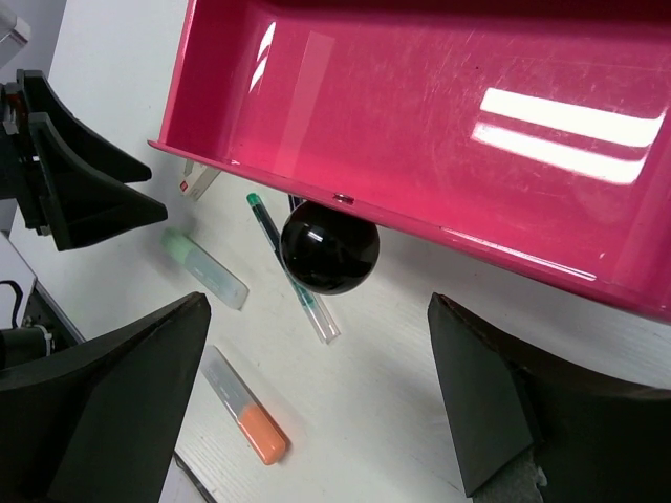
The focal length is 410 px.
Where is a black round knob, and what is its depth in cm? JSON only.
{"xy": [329, 246], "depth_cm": 12.3}
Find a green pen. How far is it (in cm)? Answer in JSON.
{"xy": [316, 309], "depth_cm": 30.6}
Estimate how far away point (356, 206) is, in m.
0.12
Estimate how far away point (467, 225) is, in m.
0.12
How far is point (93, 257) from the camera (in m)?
0.51
